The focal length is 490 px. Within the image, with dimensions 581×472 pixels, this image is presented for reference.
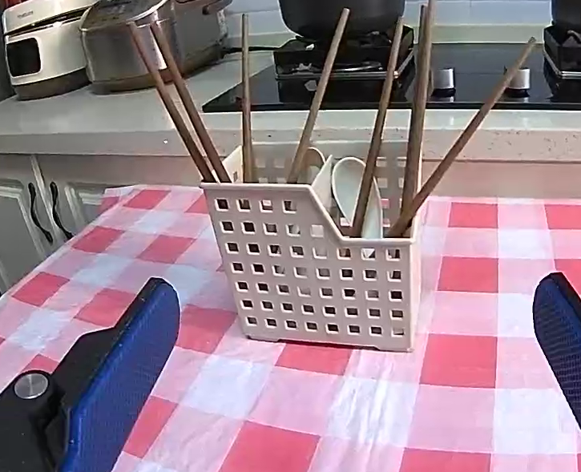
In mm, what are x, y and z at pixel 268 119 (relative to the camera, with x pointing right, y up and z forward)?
(-31, 153, 641)

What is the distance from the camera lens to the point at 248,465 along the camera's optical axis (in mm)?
308

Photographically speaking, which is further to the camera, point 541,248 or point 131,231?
point 131,231

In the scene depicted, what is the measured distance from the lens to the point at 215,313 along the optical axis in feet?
1.51

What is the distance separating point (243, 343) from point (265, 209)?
13.6cm

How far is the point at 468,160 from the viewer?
1.791ft

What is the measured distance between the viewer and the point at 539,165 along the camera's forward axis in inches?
20.45

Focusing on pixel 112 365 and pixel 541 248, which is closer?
pixel 112 365

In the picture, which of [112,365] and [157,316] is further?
[157,316]

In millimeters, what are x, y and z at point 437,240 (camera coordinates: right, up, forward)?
(154, -7, 510)

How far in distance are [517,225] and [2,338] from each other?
56.6cm

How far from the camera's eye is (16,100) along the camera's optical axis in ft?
3.60

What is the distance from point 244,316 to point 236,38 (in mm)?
964

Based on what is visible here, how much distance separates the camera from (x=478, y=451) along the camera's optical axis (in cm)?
28.4

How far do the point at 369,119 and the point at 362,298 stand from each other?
30.2 cm

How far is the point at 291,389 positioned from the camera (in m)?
0.36

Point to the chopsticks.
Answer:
(318, 93)

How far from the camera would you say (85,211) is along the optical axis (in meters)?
0.85

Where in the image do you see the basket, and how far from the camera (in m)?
(317, 258), 0.349 m
